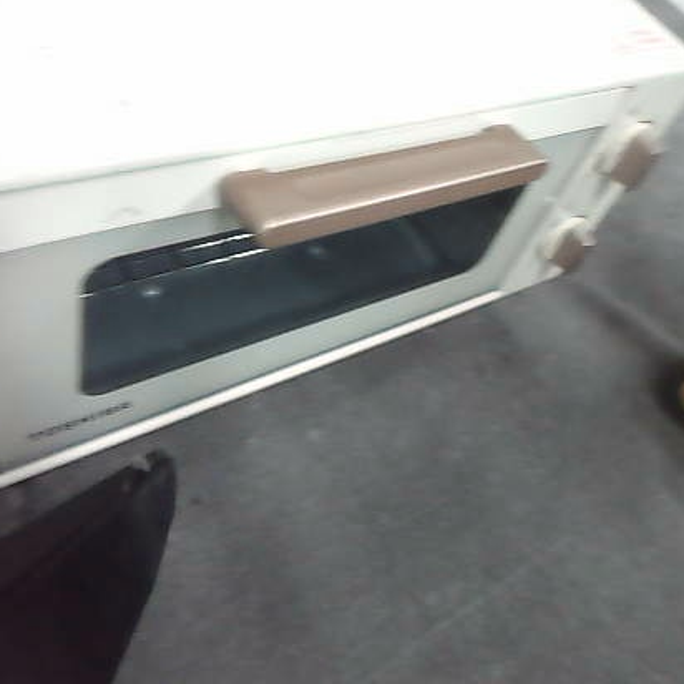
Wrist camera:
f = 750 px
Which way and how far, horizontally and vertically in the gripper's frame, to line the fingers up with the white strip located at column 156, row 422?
Aligning the claw with the white strip located at column 156, row 422 in the gripper's frame takes 5.2 in to the left and 4.4 in down.
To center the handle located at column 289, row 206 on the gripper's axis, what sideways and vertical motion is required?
Roughly 1.9 in to the left and 0.4 in up.
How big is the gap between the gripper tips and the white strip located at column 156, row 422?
10.5 in in a straight line.
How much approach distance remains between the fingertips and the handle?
About 5.1 in, forward only.
